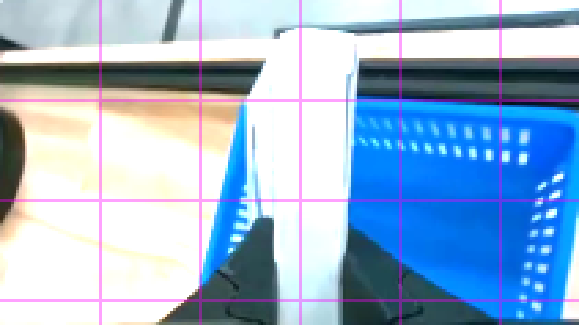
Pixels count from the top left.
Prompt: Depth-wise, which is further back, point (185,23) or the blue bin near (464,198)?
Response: Point (185,23)

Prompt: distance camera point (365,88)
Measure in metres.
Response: About 0.254 meters

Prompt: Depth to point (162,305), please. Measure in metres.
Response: About 0.302 meters

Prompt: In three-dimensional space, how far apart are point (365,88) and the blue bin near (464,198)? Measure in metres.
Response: About 0.085 meters

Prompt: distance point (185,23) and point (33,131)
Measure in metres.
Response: About 1.328 meters

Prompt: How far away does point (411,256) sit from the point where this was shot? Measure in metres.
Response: About 0.225 meters

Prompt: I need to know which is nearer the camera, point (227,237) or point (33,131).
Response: Point (227,237)

